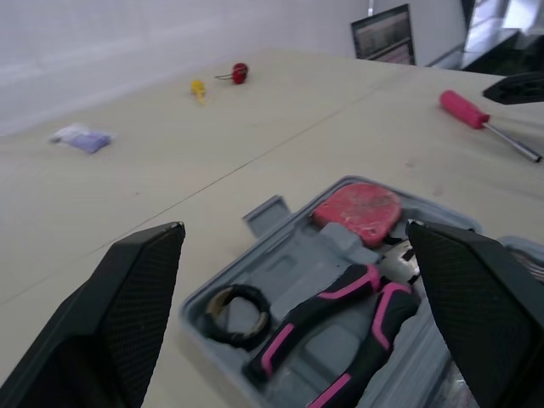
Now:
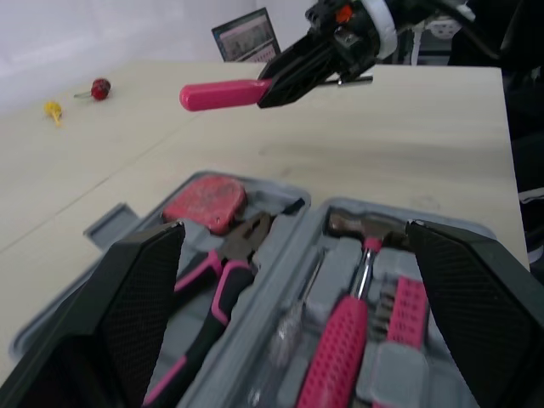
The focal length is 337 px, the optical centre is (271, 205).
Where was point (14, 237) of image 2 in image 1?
[168, 204]
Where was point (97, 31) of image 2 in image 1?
[243, 18]
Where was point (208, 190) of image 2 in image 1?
[362, 198]
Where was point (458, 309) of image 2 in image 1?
on the gripper
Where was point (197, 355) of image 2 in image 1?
[360, 378]
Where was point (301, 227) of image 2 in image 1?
hidden
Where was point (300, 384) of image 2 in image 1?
out of view
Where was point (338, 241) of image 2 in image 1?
hidden
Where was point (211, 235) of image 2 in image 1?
[363, 247]
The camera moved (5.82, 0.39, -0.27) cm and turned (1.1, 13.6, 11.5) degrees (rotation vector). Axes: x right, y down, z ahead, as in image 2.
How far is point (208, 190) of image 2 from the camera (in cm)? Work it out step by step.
Same point in image 1: (362, 198)
Lens distortion: small
Corrected for the turn = (362, 198) rotated by (-1.1, -13.6, -11.5) degrees = (278, 195)
Disparity in x = 278 - 208 = 70 px
Pixels from centre = 278 - 271 = 7 px
Depth = (focal length * move right - pixels from centre * move ahead) / disparity = (337 * 5.82 - 7 * (-0.27)) / 70 = (1961.34 - (-1.89)) / 70 = 1963.23 / 70 = 28.0 cm
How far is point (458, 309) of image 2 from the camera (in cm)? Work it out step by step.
Same point in image 1: it moves with the camera, so can't triangulate
Depth by eye ~ 7.5 cm
